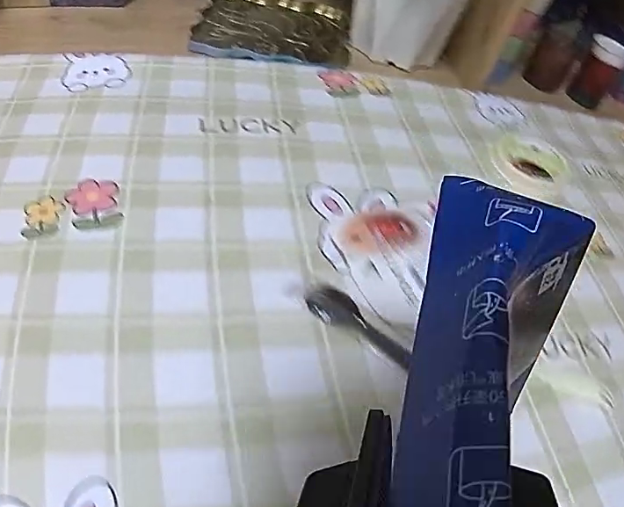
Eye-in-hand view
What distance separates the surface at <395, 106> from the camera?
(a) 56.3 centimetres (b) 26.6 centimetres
(a) 56.3 centimetres
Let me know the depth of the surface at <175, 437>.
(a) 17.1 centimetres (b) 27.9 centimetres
(b) 27.9 centimetres
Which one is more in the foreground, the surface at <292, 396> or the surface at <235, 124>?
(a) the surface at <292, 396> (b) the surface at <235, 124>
(a) the surface at <292, 396>
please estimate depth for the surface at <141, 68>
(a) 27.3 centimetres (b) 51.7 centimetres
(b) 51.7 centimetres
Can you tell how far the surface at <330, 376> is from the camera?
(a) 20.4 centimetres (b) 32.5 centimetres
(b) 32.5 centimetres
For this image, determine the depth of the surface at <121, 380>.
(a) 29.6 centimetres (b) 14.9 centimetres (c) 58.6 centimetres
(a) 29.6 centimetres
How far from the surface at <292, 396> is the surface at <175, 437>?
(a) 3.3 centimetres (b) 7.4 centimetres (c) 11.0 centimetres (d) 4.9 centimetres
(b) 7.4 centimetres
